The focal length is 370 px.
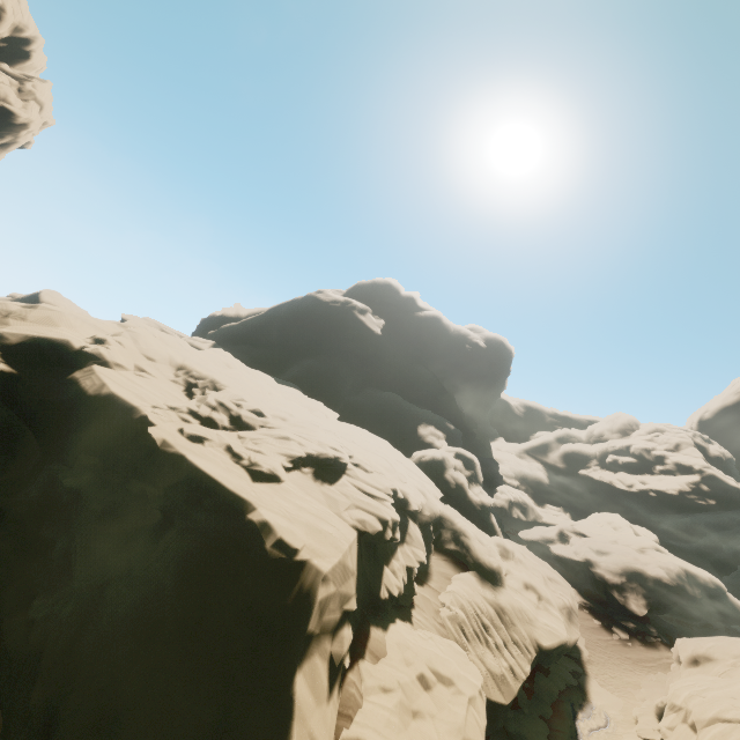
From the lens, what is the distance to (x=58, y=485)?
13539 millimetres

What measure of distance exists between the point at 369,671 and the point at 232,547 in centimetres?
665

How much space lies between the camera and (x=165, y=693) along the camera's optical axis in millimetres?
9227

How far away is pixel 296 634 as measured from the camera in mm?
10844

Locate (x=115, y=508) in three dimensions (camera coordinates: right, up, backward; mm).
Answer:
(-9254, -5015, -13430)

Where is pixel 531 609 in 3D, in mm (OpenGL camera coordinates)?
(10074, -14985, -23109)

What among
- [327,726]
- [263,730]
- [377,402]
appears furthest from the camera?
[377,402]

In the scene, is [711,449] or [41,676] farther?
[711,449]

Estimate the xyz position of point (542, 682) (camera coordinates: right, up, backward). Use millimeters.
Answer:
(9862, -17844, -21109)

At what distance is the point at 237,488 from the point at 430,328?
56.9m

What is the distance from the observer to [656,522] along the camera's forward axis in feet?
190

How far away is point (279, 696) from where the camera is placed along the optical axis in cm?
995

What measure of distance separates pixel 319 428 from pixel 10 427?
14064 millimetres

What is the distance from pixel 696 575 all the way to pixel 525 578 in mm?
24266

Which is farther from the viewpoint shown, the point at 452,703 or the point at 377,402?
the point at 377,402

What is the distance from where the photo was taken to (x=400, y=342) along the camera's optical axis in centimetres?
6112

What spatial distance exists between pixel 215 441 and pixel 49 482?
5772mm

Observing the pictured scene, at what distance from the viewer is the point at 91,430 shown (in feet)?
48.2

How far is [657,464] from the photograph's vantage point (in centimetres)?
5844

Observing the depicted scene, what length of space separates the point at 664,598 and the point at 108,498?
4454cm

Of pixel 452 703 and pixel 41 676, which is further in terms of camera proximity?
pixel 452 703

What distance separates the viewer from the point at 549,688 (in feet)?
69.2

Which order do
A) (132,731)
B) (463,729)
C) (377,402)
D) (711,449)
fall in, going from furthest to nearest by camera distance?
(711,449) → (377,402) → (463,729) → (132,731)
